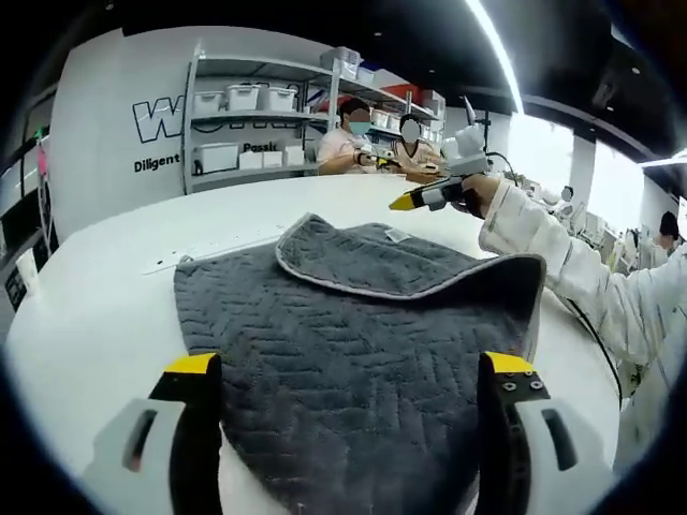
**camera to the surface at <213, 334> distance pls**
164 millimetres

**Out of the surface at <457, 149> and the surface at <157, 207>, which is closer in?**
the surface at <457, 149>

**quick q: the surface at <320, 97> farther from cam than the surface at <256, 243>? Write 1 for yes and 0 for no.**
1

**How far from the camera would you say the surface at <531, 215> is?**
251 millimetres

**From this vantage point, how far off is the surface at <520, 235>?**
264 millimetres

